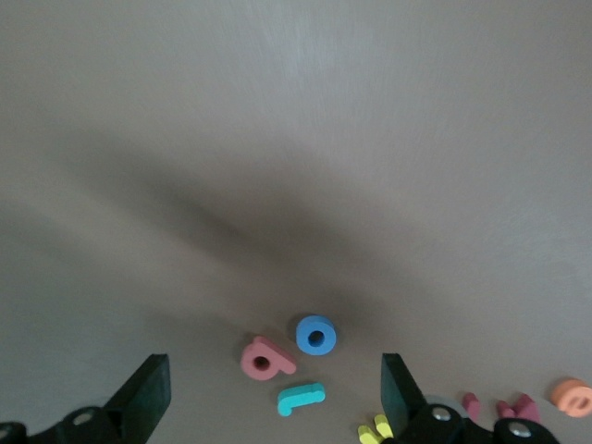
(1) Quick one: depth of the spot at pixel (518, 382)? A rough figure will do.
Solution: 10 inches
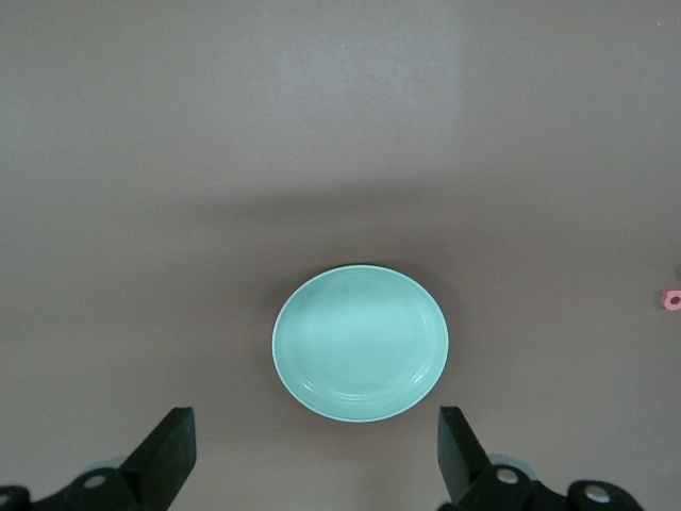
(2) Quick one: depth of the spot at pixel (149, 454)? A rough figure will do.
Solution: 5 inches
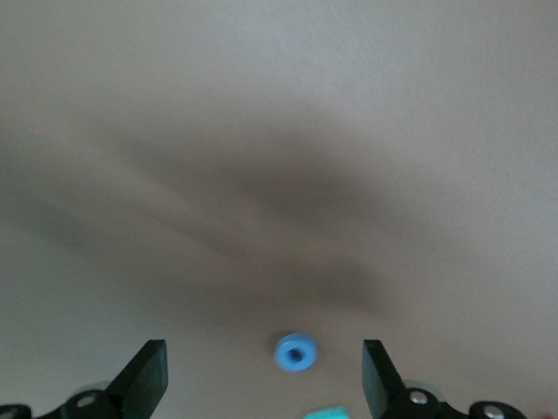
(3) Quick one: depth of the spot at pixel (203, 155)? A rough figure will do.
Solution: 8 inches
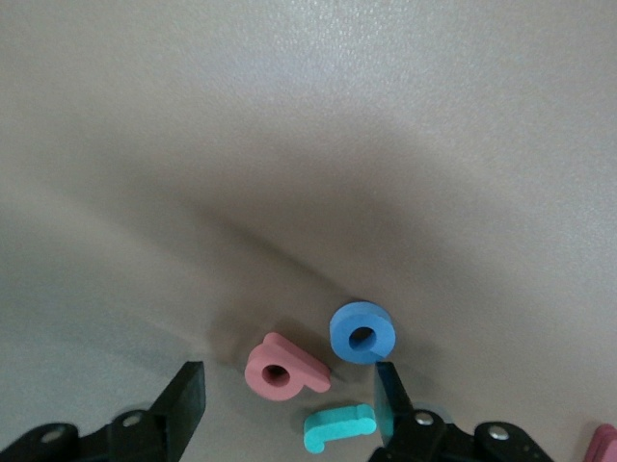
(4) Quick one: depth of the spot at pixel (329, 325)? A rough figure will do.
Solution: 6 inches
